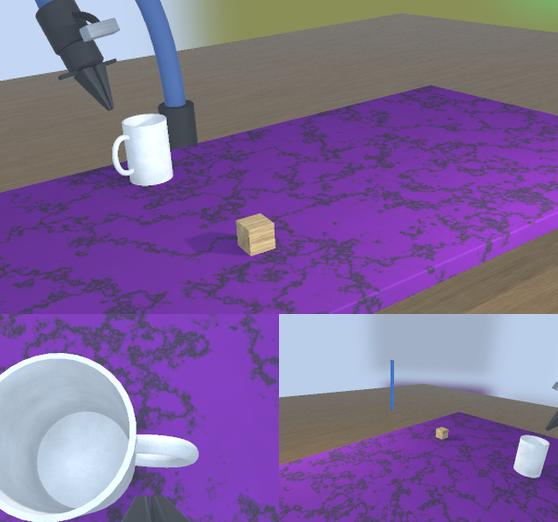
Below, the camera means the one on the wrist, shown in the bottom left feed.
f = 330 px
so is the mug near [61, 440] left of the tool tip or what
yes
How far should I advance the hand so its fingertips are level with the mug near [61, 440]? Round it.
14 cm
